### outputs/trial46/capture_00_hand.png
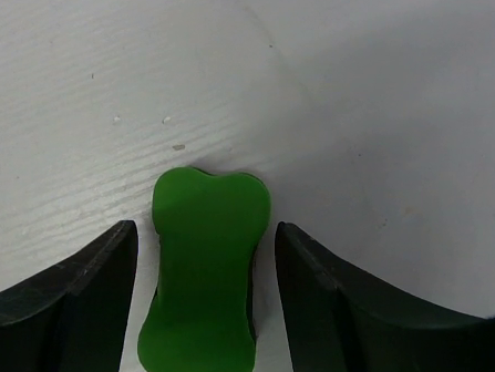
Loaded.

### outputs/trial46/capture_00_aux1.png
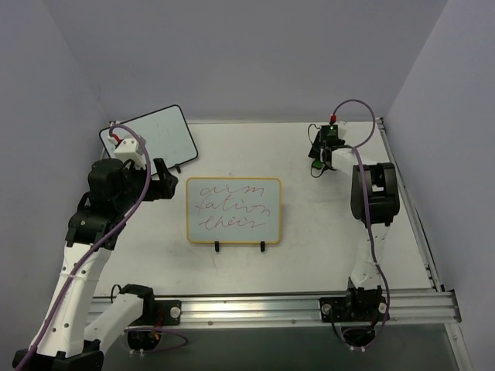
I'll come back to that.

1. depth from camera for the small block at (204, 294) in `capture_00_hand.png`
14.2 cm.
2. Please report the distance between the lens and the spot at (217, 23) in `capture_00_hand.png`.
15.3 cm.
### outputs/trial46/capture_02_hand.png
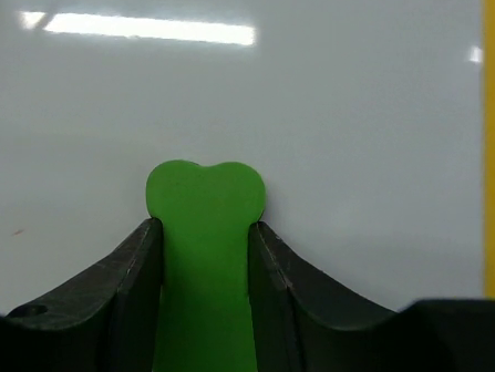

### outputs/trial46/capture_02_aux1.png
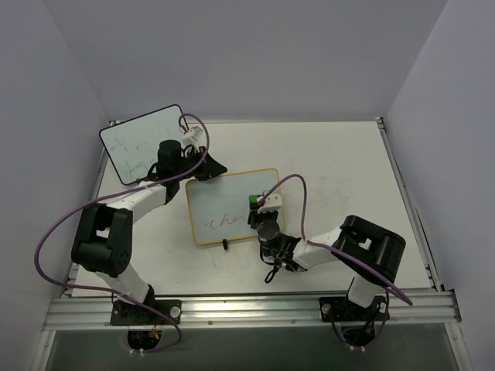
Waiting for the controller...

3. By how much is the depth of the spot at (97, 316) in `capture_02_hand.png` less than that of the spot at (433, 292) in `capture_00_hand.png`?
9.3 cm.
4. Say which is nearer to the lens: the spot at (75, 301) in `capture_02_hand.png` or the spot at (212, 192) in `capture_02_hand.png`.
The spot at (75, 301) in `capture_02_hand.png`.
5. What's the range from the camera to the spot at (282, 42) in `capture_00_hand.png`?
15.3 cm.
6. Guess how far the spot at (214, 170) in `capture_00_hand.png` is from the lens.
15.8 cm.
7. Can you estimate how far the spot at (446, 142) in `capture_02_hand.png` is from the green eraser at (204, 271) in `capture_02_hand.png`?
9.3 cm.
